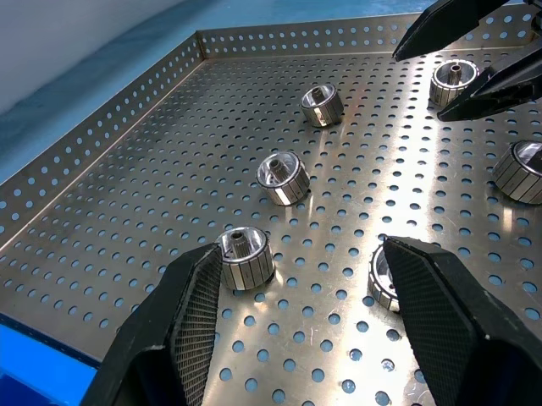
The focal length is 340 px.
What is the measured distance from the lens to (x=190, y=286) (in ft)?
0.248

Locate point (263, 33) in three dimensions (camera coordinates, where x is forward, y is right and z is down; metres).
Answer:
(0.478, -0.009, -0.252)

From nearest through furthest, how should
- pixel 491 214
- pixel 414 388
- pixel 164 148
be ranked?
pixel 414 388
pixel 491 214
pixel 164 148

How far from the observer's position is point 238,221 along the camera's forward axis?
27.7 cm

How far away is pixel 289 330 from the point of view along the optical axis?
0.665 ft

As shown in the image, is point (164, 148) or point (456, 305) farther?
point (164, 148)

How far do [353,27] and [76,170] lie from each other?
1.264ft

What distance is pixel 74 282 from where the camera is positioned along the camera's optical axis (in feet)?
0.885

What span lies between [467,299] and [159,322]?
6.1 centimetres

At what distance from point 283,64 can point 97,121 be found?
0.837ft

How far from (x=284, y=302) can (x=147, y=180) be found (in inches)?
8.06

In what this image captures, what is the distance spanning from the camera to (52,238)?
31.5 cm

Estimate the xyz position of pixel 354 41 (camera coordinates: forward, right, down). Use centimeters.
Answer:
(43.8, 11.2, -22.2)

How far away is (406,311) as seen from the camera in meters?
0.091

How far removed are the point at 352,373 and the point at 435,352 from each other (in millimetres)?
120

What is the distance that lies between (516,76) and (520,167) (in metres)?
0.083

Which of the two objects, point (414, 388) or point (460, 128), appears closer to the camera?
point (414, 388)

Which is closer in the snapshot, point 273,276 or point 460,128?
point 273,276

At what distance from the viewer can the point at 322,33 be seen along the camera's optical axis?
448 mm

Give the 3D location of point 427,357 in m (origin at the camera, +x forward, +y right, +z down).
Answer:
(0.078, 0.037, 0.035)

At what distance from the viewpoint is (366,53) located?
1.439ft

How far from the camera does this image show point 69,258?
0.289m

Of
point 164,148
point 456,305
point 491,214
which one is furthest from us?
point 164,148
